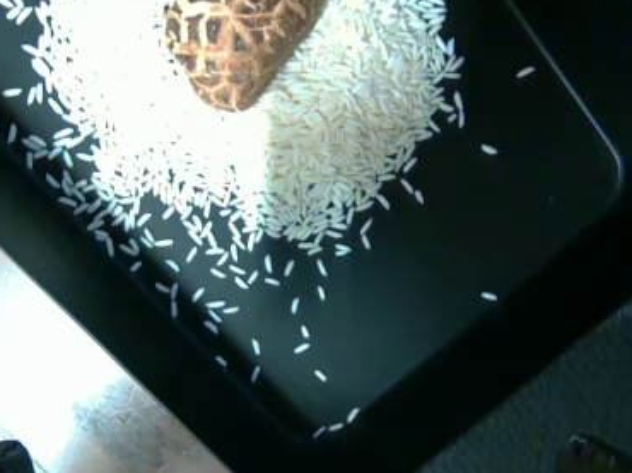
How much farther forward along the gripper's axis is the shallow black tray at <559, 221> than the fingertips? Use inches. Digits only. 5.0
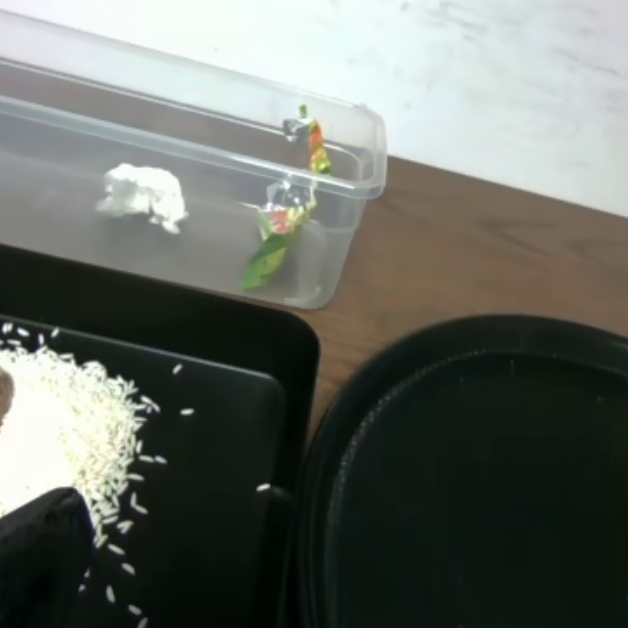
How much farther forward along the gripper's axis is the shallow black tray at <499, 428> than the fingertips? Use inches. Digits only. 7.8
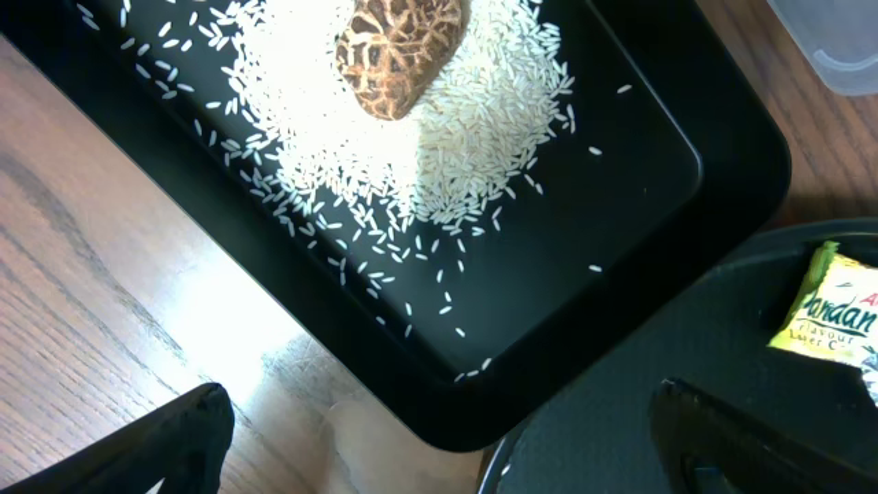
How much farther forward along the gripper's axis is the small yellow wrapper than the fingertips? Use inches. Digits only. 4.2
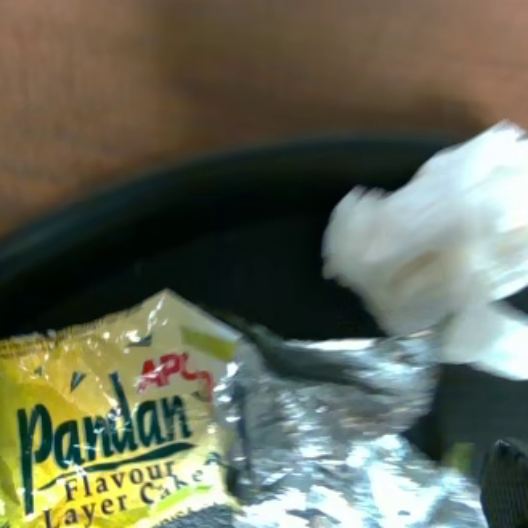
How much farther forward along the gripper's axis is the shallow black tray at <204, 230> than the fingertips? Use inches. Digits only. 2.2
